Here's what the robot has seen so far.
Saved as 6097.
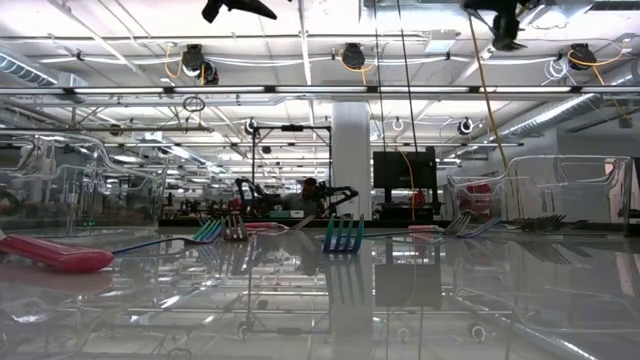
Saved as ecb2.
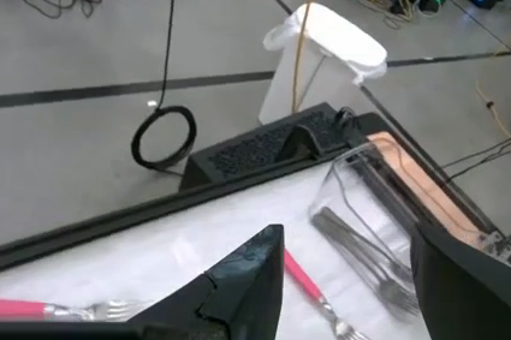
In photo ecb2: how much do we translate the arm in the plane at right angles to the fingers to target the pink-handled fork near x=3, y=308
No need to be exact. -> left by 29 cm, then down by 18 cm
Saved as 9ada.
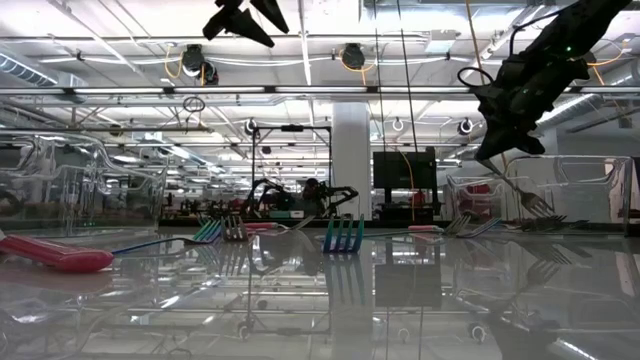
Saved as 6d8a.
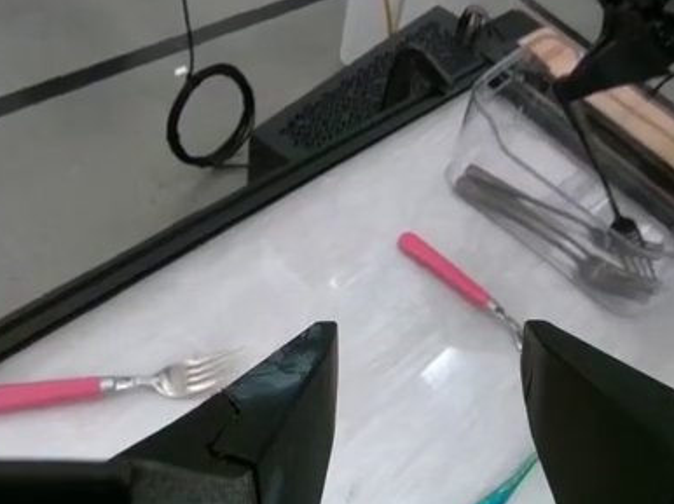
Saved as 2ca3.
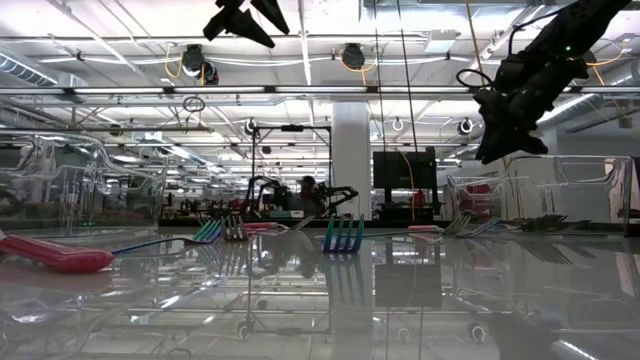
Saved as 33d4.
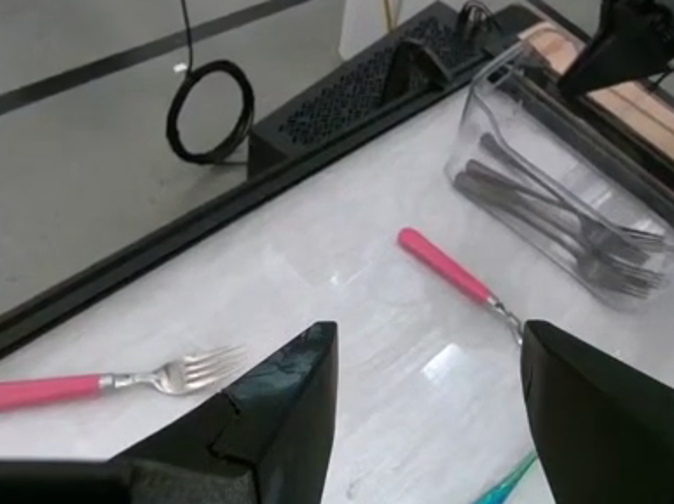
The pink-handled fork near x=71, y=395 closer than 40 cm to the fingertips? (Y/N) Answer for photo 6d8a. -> Y
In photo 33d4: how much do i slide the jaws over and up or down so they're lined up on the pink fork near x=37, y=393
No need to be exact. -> left by 23 cm, then down by 15 cm
